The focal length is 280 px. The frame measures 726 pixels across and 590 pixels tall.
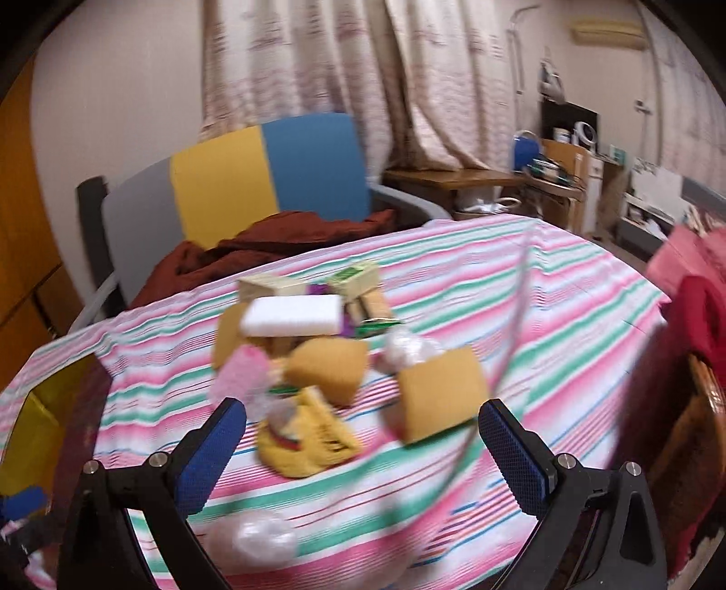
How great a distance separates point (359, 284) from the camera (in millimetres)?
361

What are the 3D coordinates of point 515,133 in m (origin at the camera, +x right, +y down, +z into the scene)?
(1.069, -1.275, 1.400)

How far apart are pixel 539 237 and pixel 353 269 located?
45.3cm

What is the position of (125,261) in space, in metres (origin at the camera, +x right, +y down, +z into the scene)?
(-0.964, -0.232, 0.819)

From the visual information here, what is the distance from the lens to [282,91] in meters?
0.899

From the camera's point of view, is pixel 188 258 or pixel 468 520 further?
pixel 188 258

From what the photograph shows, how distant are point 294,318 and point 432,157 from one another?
1145 mm

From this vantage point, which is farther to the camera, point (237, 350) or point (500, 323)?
point (500, 323)

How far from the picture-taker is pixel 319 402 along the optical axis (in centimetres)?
19.6

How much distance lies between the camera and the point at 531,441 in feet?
0.239

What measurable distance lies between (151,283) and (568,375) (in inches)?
33.72

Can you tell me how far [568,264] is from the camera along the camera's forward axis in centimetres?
41.4

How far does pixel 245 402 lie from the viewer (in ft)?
0.764

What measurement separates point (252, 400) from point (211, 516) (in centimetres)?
11.6

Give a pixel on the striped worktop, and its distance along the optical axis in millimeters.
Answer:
(567,290), 351 millimeters

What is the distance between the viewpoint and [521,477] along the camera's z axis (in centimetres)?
6.8

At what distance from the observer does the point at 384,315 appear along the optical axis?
1.099 feet

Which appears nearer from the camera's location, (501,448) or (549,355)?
(501,448)
